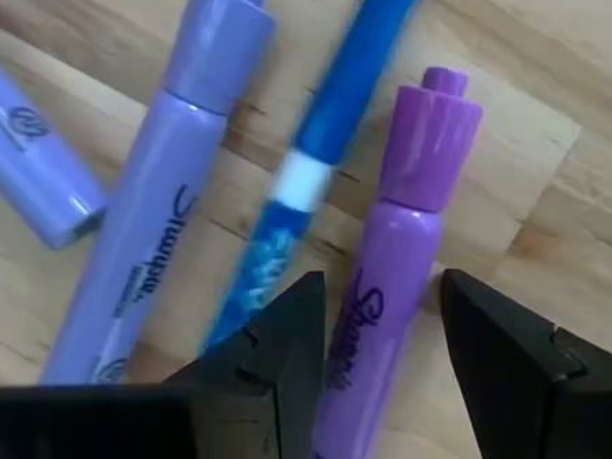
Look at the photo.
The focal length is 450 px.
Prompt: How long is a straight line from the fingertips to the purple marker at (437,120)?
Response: 42 mm

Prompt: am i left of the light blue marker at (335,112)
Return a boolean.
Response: false

